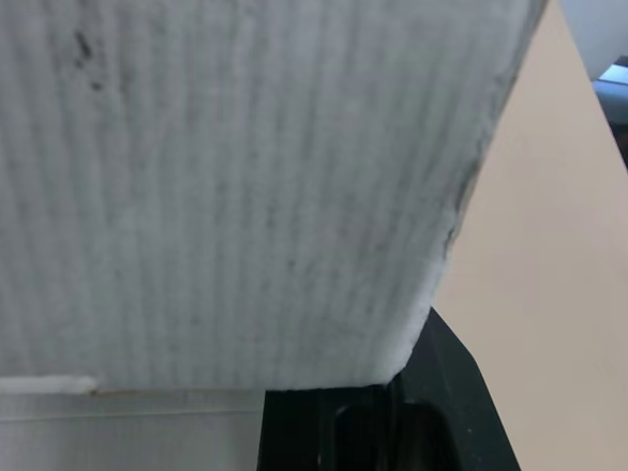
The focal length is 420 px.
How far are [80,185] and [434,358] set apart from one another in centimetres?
5.4

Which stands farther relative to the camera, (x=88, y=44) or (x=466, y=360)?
(x=466, y=360)

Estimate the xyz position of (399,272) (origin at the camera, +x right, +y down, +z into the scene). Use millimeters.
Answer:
(11, 5, 53)

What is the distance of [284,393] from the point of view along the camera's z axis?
0.059 meters

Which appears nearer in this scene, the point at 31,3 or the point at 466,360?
the point at 31,3

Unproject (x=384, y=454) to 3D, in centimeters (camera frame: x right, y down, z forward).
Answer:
(1.0, 3.3, 6.2)

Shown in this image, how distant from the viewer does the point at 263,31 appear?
4.2 centimetres

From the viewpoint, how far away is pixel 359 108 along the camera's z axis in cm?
4.7

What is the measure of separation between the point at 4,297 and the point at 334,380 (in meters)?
0.045

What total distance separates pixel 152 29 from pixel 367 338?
0.044 meters

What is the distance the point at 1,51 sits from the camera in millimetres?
42

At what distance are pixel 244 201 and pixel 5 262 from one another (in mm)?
31

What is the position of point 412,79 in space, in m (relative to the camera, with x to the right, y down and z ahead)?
(0.011, -0.017, 0.046)

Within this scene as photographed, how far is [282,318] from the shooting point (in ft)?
0.177

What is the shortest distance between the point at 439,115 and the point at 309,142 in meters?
0.015

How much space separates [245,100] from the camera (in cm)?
4.5

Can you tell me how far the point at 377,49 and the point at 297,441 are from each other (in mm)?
48

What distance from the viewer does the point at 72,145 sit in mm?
46

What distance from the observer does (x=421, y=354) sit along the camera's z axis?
0.064 meters

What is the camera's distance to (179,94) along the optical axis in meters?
0.045
